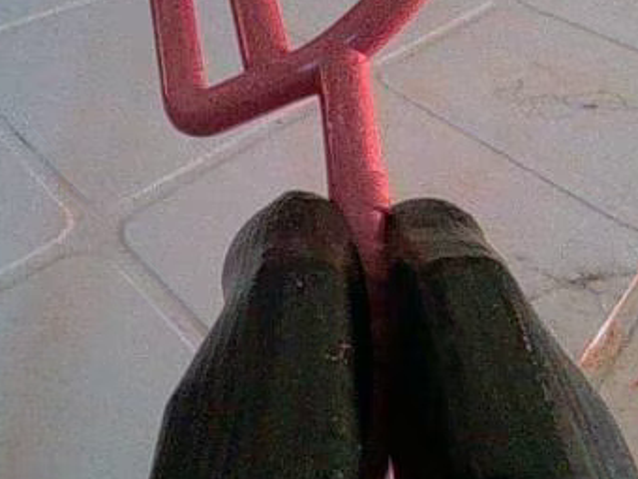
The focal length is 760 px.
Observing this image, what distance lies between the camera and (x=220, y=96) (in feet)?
0.36

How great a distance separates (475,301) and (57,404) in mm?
121

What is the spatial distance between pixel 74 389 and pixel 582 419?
5.09 inches

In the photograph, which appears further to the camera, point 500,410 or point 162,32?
point 162,32

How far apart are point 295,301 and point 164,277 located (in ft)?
0.44

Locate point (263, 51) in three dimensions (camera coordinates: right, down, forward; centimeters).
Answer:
(-0.8, -2.7, 10.9)

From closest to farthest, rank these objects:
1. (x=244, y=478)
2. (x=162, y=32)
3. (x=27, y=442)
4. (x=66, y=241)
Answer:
(x=244, y=478) → (x=162, y=32) → (x=27, y=442) → (x=66, y=241)

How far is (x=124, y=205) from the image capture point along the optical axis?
0.706 ft

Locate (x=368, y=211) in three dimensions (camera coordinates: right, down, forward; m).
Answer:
(0.006, -0.003, 0.092)

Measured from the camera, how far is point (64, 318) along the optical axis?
18.3 centimetres

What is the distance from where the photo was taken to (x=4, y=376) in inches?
6.61

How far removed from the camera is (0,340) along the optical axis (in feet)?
0.57

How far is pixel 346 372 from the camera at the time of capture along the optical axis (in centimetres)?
6.7

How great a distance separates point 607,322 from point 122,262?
128mm

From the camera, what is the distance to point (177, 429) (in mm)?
65

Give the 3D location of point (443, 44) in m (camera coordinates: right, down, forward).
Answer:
(0.052, -0.081, 0.314)

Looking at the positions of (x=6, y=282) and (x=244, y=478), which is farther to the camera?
(x=6, y=282)

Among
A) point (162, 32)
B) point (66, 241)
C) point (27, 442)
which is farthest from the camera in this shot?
point (66, 241)

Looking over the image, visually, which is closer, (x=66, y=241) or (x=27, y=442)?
(x=27, y=442)

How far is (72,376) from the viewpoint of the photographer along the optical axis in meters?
0.17

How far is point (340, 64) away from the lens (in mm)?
100
